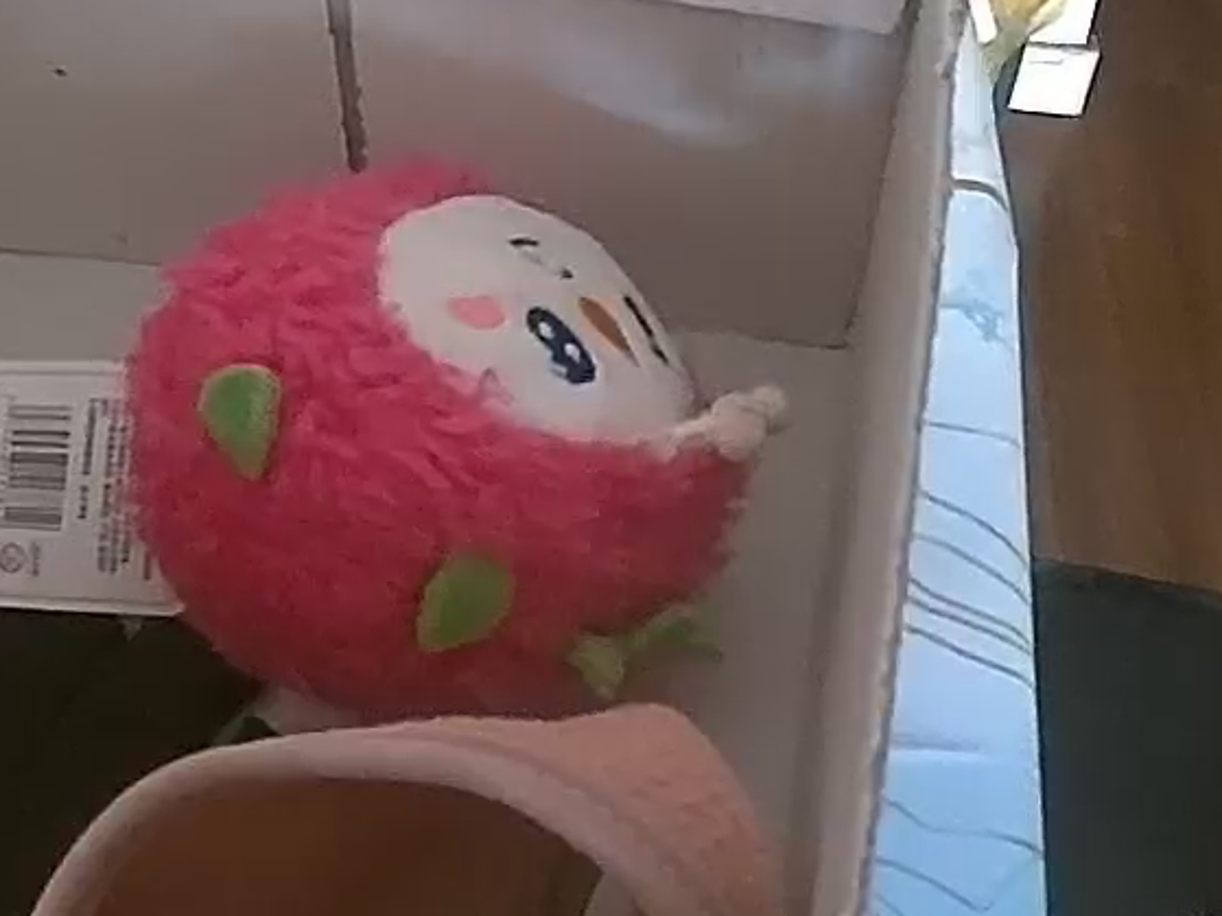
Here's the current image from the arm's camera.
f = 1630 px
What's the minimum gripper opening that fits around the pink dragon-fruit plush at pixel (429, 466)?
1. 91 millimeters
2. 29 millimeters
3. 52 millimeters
1. 91 millimeters
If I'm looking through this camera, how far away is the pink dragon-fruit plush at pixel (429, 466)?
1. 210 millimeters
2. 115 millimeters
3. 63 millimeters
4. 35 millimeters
1. 210 millimeters
